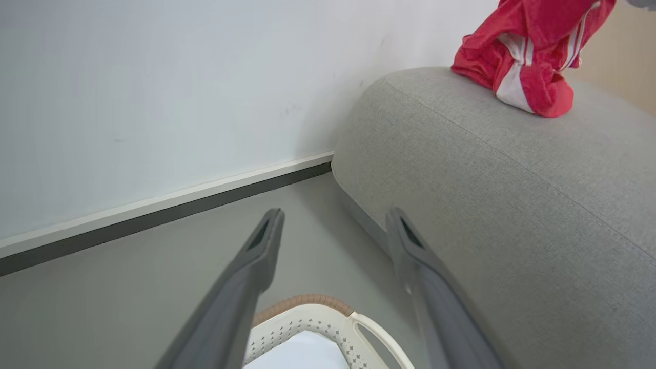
Let me know the depth of pixel (369, 326).
(a) 14.5 centimetres (b) 54.7 centimetres (c) 28.1 centimetres
Answer:
c
Straight-line distance, pixel (226, 124) to pixel (158, 238)?
(a) 25.5 centimetres (b) 14.2 centimetres
Answer:
a
Which is closer to where the photo was taken from, pixel (313, 77) or pixel (529, 97)?
(a) pixel (529, 97) (b) pixel (313, 77)
Answer:
a
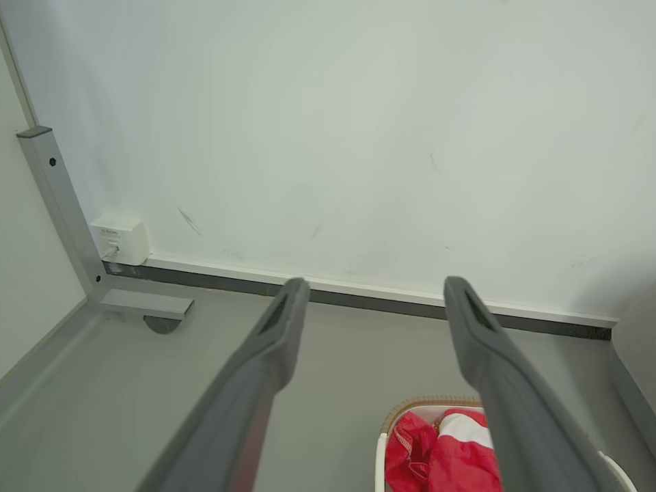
Let me know the depth of pixel (545, 186).
(a) 56.9 centimetres (b) 265.8 centimetres (c) 574.5 centimetres (d) 123.0 centimetres
Answer:
a
Straight-line distance, the clothing at (443, 457) to pixel (46, 356)?
(a) 33.3 centimetres (b) 47.1 centimetres (c) 66.7 centimetres
Answer:
c
Which is closer to where the photo was taken from, pixel (266, 335) or the clothing at (443, 457)?
(a) the clothing at (443, 457) (b) pixel (266, 335)
Answer:
b
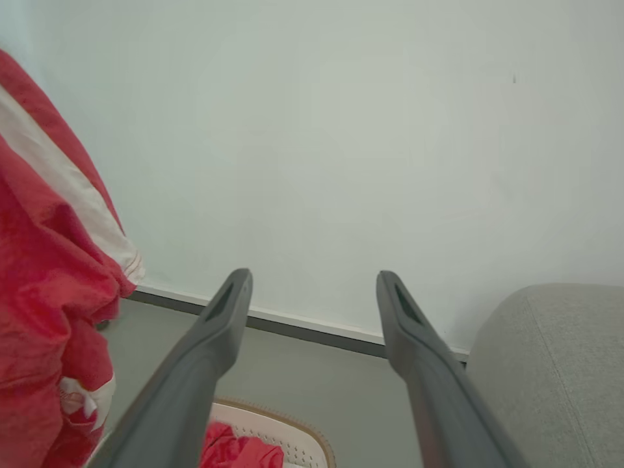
Let me know the depth of the basket at (293, 435).
(a) 43.8 centimetres (b) 79.8 centimetres
Answer:
a
Straight-line distance, the basket at (293, 435) to the seat at (606, 364)?
(a) 8.0 centimetres (b) 38.7 centimetres (c) 17.6 centimetres (d) 3.7 centimetres
Answer:
b
Which is closer to where the photo was taken from, pixel (77, 249) or the seat at (606, 364)?
(a) pixel (77, 249) (b) the seat at (606, 364)
Answer:
a
